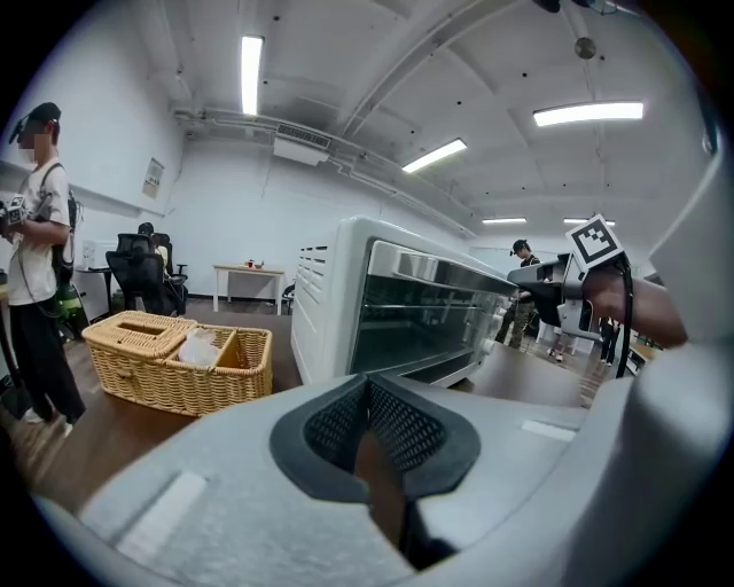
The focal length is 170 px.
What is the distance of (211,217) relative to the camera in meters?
2.338

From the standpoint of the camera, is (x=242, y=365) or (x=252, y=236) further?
(x=252, y=236)

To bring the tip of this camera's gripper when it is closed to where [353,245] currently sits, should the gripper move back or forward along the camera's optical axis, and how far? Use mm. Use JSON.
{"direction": "forward", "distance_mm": 33}

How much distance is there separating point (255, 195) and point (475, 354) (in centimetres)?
377.6

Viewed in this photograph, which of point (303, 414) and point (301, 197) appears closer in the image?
point (303, 414)

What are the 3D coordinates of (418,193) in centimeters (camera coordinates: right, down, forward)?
(133.5, -252.3, 398.1)

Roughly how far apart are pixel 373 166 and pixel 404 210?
1.392 metres

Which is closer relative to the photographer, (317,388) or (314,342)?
(317,388)

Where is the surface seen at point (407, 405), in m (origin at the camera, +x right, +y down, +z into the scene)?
(0.020, 0.055, 0.073)

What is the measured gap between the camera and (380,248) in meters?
0.150

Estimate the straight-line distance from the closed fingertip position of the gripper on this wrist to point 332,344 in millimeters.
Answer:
64

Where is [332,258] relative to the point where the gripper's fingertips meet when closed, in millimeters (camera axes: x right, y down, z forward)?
(-40, -85, 51)

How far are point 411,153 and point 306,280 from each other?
4.171 meters

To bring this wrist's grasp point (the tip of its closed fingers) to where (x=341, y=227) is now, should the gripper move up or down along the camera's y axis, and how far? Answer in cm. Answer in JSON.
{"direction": "up", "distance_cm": 11.1}

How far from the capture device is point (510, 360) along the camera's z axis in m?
0.485

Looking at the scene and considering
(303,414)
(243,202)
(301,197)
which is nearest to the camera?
(303,414)

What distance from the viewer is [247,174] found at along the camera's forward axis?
8.121 ft

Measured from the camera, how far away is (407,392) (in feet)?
0.272

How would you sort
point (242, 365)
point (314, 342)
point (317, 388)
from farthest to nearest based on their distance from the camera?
1. point (242, 365)
2. point (314, 342)
3. point (317, 388)

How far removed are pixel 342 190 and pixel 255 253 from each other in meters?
2.208

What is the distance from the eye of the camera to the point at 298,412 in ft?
0.215

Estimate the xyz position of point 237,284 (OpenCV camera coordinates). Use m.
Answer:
(-2.371, -0.128, 2.799)

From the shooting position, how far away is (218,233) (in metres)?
2.462

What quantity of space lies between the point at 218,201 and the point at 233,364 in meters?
3.660

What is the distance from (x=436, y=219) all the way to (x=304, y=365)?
5.620m

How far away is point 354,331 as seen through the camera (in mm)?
166

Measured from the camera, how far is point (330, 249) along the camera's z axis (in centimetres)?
16.7
